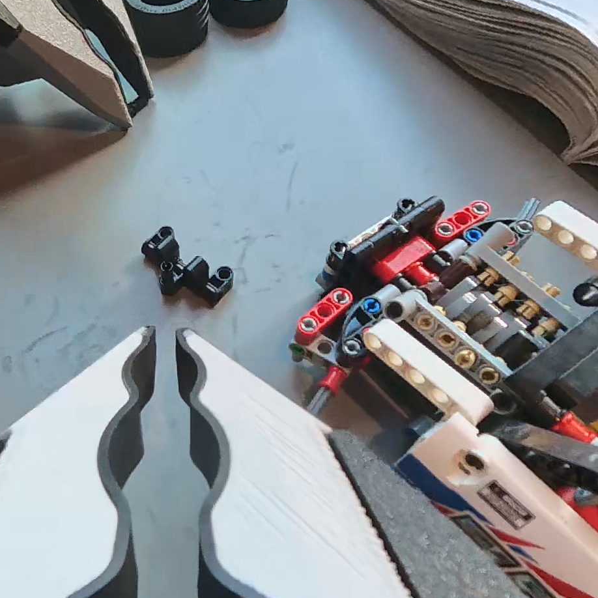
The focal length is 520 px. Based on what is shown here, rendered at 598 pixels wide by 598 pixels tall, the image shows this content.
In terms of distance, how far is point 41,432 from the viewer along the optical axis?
8.5cm

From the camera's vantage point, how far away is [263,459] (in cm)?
8.8

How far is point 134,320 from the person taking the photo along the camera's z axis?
0.205m

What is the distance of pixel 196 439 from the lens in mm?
105

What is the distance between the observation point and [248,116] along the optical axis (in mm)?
273

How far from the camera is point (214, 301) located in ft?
0.691

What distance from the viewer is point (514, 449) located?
14.7 centimetres

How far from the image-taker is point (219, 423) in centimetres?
9.6
